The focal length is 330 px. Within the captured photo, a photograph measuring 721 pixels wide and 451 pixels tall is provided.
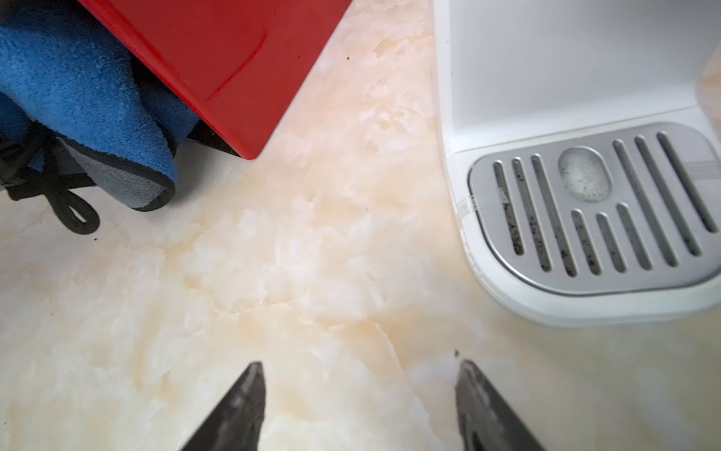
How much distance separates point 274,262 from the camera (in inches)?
8.43

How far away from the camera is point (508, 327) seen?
0.16 metres

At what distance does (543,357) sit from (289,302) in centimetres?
13.4

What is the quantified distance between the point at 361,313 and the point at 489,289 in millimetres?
68

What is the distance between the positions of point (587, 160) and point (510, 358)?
0.10 metres

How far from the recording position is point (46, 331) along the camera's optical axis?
0.813 ft

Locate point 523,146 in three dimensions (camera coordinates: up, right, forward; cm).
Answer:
(3.8, 8.4, 16.9)

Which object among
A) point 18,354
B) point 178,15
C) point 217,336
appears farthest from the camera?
point 18,354

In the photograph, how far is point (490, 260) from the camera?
155 millimetres

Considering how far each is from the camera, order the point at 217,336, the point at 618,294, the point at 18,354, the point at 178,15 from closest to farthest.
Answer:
the point at 618,294 → the point at 178,15 → the point at 217,336 → the point at 18,354

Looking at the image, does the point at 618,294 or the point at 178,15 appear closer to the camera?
the point at 618,294

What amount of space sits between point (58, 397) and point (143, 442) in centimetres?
7.8

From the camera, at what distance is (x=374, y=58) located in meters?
0.26

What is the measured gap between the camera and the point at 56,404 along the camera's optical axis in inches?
8.76

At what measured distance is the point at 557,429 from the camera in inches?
5.79

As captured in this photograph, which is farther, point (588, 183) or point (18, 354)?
point (18, 354)

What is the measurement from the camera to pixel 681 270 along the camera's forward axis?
134 mm

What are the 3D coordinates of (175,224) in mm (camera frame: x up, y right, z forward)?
(2, -139, 251)

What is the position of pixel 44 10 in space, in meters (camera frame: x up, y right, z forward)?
(0.095, -0.150, 0.150)

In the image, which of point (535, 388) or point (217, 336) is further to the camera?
point (217, 336)

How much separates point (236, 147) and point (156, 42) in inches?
3.06

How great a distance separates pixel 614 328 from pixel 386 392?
4.21 inches

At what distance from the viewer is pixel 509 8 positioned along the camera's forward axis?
12.4cm
